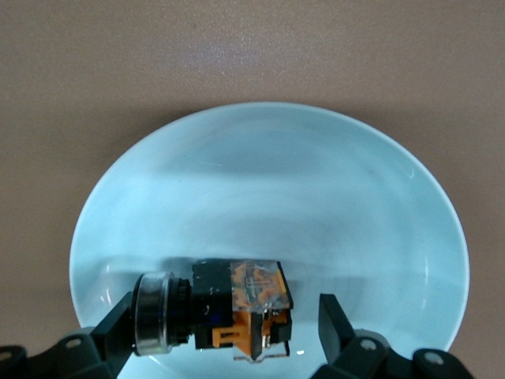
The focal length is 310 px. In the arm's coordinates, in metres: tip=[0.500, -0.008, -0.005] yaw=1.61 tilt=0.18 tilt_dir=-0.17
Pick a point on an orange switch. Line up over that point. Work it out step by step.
Orange switch: pixel (237, 310)
Where the gripper would land: (234, 301)
Gap right in the image ≈ 0.005 m
Gap up in the image ≈ 0.019 m (as if seen from straight overhead; perspective puts the point's pixel below the landing spot)
Image right, in the arm's axes = (cos(yaw), sin(yaw)) = (cos(1.61), sin(1.61)) = (-0.039, 0.999)
Image up, in the arm's axes = (-sin(yaw), cos(yaw)) = (-0.999, -0.039)
Move = gap right * image right + gap up * image up = 0.005 * (-0.039, 0.999) + 0.019 * (-0.999, -0.039) = (-0.019, 0.004) m
Target = tip + move = (0.500, -0.008) + (-0.019, 0.004) = (0.481, -0.004) m
Length of the move = sqrt((-0.019)^2 + 0.004^2) = 0.019 m
Lined up already (within 0.02 m)? 0.019 < 0.02, so yes
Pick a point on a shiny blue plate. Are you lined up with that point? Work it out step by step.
Shiny blue plate: pixel (300, 190)
Where the gripper would land: (234, 301)
Gap right in the image ≈ 0.033 m
Gap up in the image ≈ 0.063 m
Image right, in the arm's axes = (cos(yaw), sin(yaw)) = (cos(1.61), sin(1.61)) = (-0.039, 0.999)
Image up, in the arm's axes = (-sin(yaw), cos(yaw)) = (-0.999, -0.039)
Move = gap right * image right + gap up * image up = 0.033 * (-0.039, 0.999) + 0.063 * (-0.999, -0.039) = (-0.064, 0.031) m
Target = tip + move = (0.500, -0.008) + (-0.064, 0.031) = (0.436, 0.023) m
Length of the move = sqrt((-0.064)^2 + 0.031^2) = 0.071 m
Lined up (within 0.02 m)? 0.071 >= 0.02, so no
